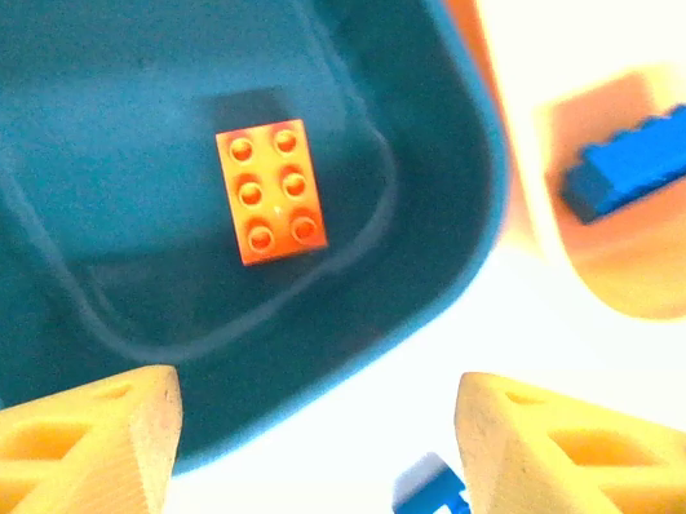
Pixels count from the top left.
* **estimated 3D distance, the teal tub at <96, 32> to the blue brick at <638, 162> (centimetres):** 21.5
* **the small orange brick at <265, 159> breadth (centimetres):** 3.1
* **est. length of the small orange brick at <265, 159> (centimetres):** 4.8
